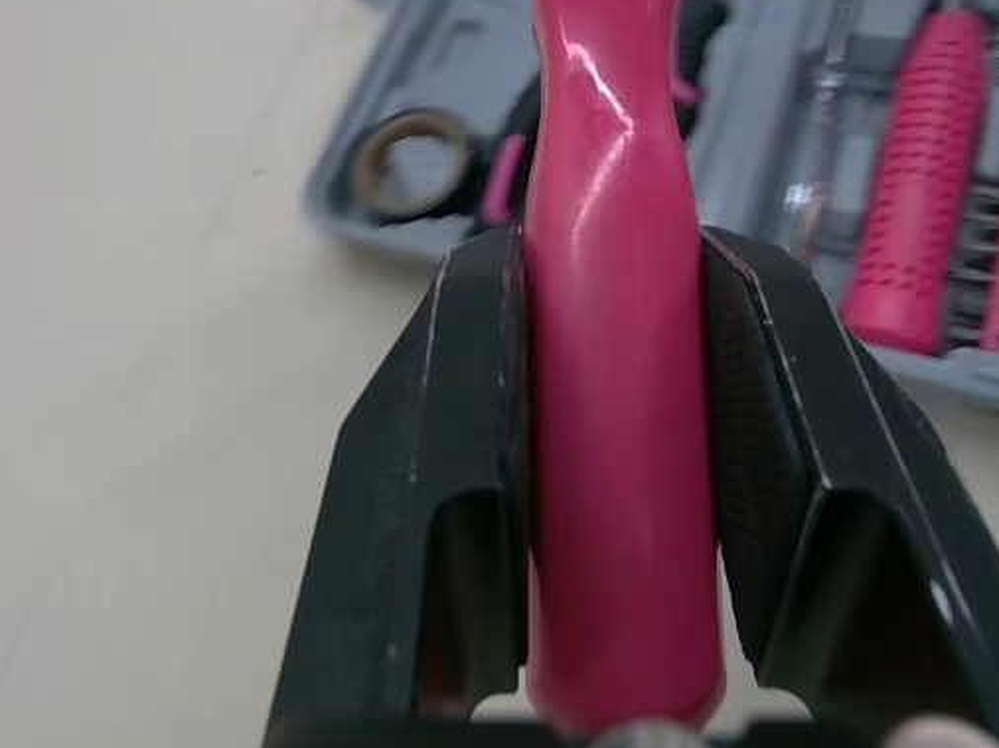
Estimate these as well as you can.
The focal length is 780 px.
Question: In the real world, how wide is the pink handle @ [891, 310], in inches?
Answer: about 0.8 inches

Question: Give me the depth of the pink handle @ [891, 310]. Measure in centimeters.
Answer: about 17.7 centimeters

